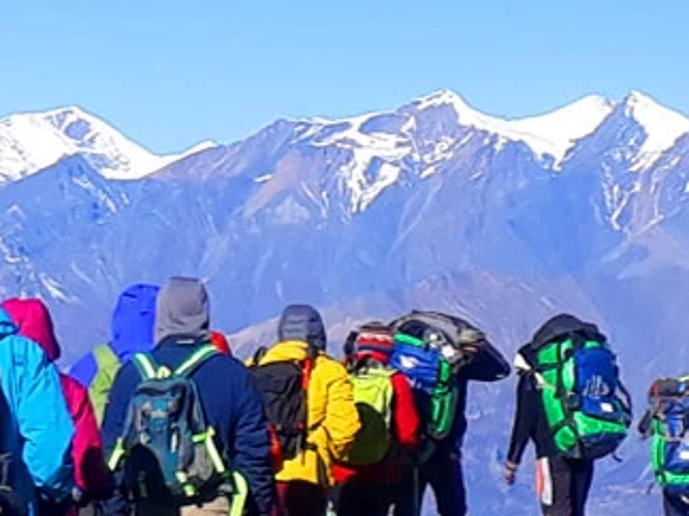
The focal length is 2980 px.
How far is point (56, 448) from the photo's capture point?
28.4 feet

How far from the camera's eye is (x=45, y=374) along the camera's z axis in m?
8.72

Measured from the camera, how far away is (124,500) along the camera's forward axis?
10129 millimetres

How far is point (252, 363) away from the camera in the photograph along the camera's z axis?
1179cm

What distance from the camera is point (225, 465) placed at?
10366 millimetres

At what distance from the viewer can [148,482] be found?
1013 cm

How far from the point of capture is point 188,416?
1021 centimetres

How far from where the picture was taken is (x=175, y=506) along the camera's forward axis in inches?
410

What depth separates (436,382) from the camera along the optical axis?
42.3 ft
